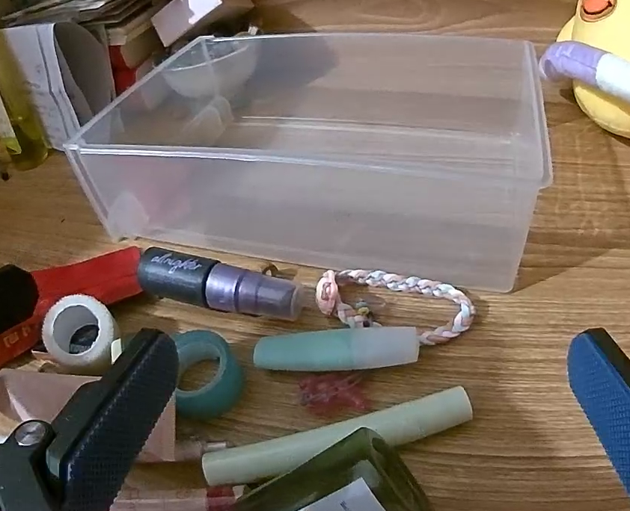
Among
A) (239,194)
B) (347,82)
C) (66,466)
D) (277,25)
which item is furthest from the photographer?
(277,25)

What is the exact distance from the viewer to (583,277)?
0.692ft

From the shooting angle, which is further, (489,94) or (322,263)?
(489,94)

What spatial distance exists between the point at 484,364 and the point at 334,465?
95 mm

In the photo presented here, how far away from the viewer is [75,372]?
0.201 metres

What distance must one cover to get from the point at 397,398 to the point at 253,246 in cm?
11.6

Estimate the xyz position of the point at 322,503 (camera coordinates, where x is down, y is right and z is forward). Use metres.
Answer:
(0.071, 0.000, 0.118)

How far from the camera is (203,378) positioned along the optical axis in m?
0.212

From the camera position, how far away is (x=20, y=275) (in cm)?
13.0

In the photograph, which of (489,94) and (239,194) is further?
(489,94)

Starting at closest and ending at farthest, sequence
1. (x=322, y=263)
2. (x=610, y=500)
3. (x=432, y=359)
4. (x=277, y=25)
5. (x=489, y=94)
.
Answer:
1. (x=610, y=500)
2. (x=432, y=359)
3. (x=322, y=263)
4. (x=489, y=94)
5. (x=277, y=25)

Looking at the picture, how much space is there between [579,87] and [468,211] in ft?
0.574

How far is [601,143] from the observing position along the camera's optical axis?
0.286 m

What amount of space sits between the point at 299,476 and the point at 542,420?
103 mm

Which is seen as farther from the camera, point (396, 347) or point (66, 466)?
point (396, 347)

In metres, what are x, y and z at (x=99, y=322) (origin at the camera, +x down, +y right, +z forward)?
(0.035, -0.107, 0.209)

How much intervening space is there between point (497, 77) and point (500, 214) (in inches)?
6.15

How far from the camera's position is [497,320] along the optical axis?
205 mm

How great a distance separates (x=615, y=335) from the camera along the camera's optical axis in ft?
0.600

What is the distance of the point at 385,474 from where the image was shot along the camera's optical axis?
0.122 metres

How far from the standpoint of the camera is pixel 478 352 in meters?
0.196

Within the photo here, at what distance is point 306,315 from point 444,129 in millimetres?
186

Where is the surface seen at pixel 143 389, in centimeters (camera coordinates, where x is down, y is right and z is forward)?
(3.1, -3.9, 9.7)
